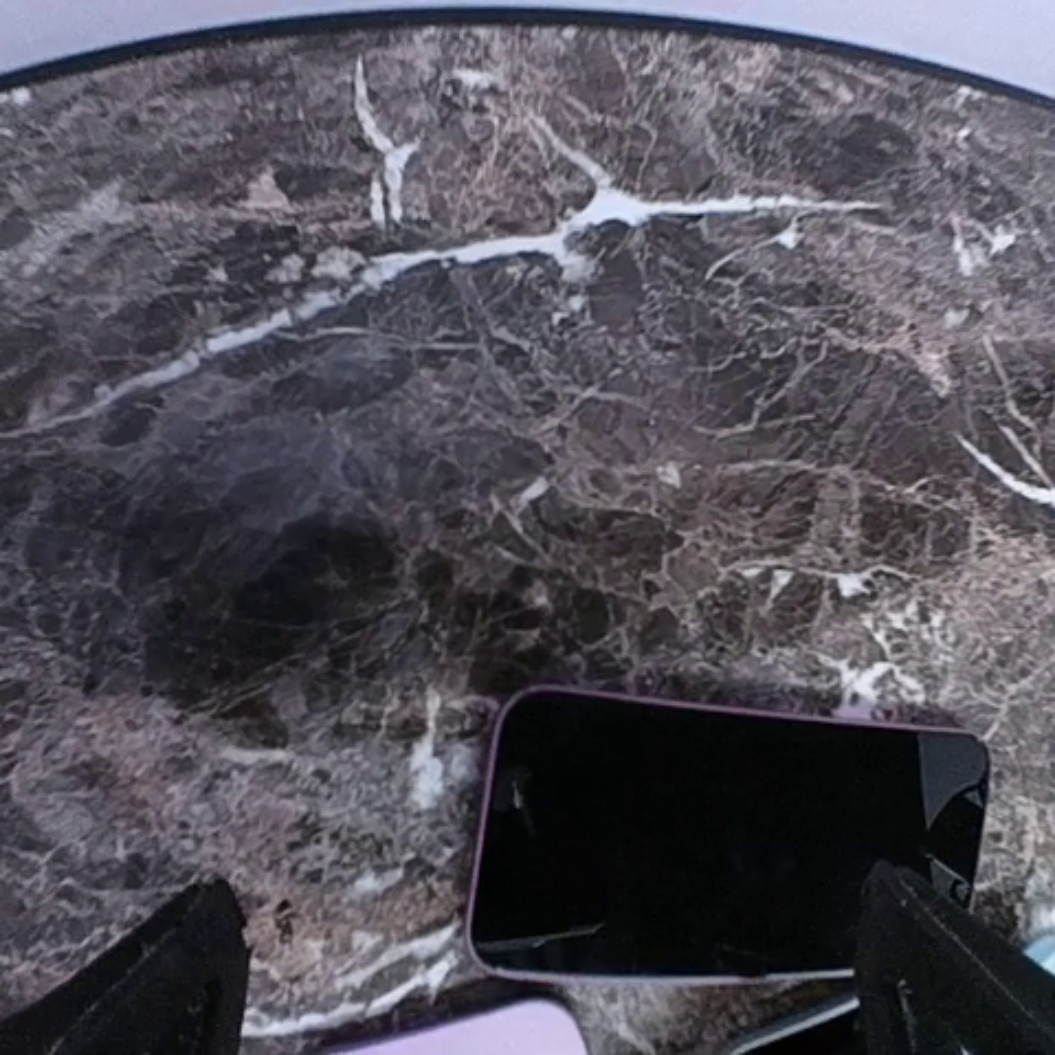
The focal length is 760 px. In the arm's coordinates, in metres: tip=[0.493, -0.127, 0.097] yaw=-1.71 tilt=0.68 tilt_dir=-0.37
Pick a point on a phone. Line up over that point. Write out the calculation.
Phone: at (669, 840)
Spot straight below the gripper: (493, 845)
Error right in the picture ≈ 0.042 m
Error up in the picture ≈ -0.001 m
Picture right, in the arm's axes = (cos(yaw), sin(yaw)) = (cos(-1.71), sin(-1.71)) = (-0.139, -0.990)
Picture up, in the arm's axes = (-sin(yaw), cos(yaw)) = (0.990, -0.139)
Move = error right * picture right + error up * picture up = 0.042 * (-0.139, -0.990) + (-0.001) * (0.990, -0.139) = (-0.007, -0.041) m
Target = tip + move = (0.493, -0.127) + (-0.007, -0.041) = (0.486, -0.168) m
Length of the move = sqrt((-0.007)^2 + (-0.041)^2) = 0.042 m
Lined up to begin with (within 0.02 m)? 0.042 >= 0.02, so no
